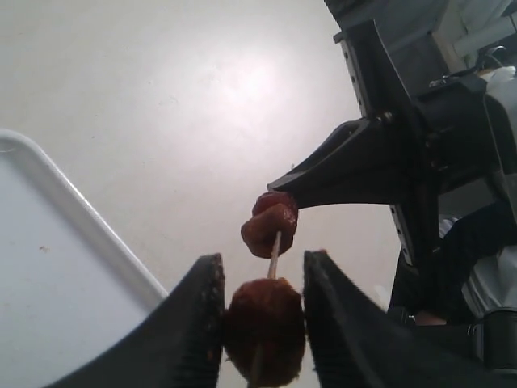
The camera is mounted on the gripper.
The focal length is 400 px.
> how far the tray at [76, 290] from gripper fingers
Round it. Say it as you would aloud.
twenty-one centimetres
